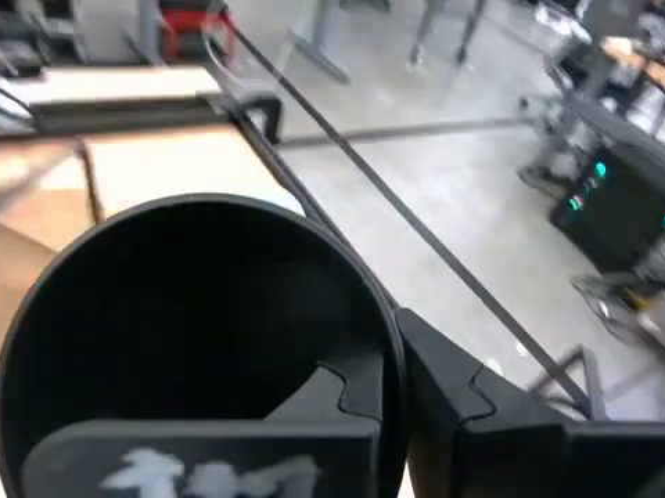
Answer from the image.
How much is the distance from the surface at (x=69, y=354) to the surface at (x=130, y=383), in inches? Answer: 0.8 in
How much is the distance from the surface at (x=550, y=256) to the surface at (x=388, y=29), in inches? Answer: 102.3 in
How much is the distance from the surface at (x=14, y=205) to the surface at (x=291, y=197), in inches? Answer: 12.5 in
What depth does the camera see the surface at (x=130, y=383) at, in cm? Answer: 12.4 cm
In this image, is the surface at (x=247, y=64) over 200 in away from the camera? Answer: no
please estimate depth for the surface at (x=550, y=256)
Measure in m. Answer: 2.159 m
